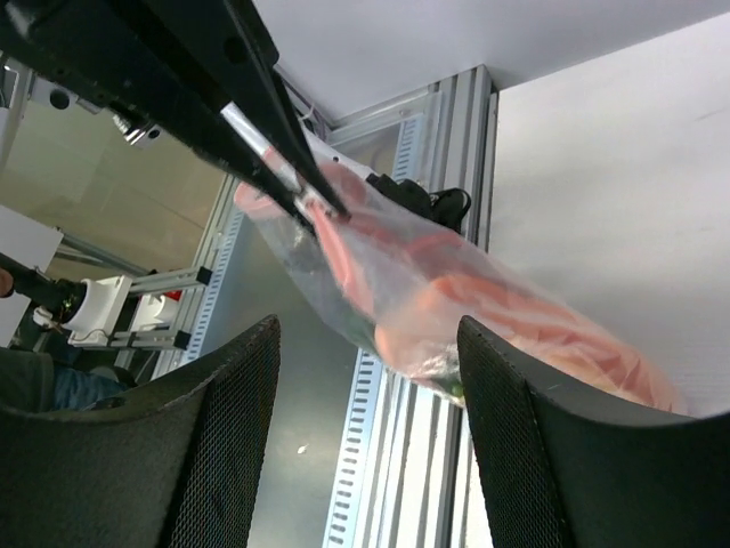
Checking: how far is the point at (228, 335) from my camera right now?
Maybe 70.2 cm.
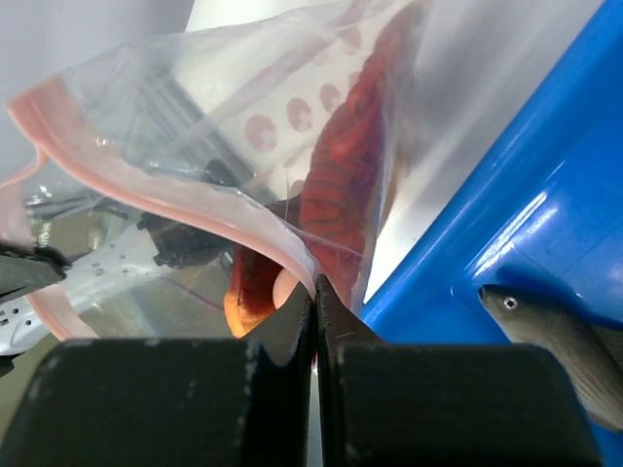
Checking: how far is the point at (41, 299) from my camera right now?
Maybe 18.5 cm.
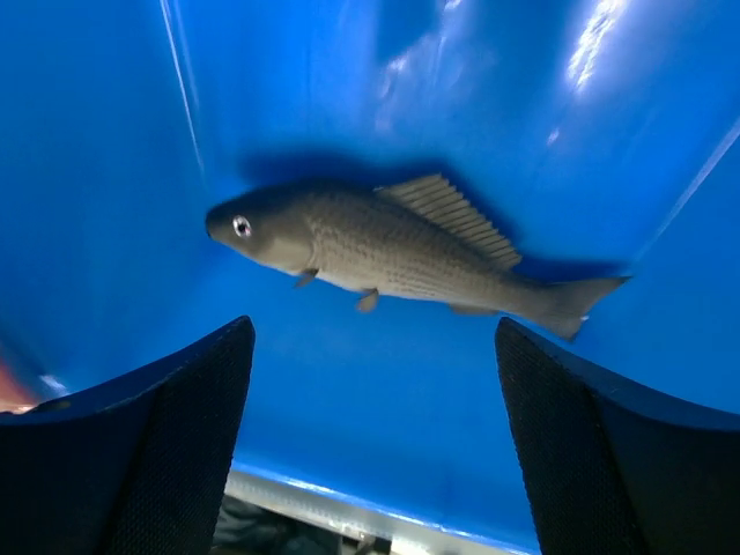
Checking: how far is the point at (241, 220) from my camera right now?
Maybe 21.4 cm.
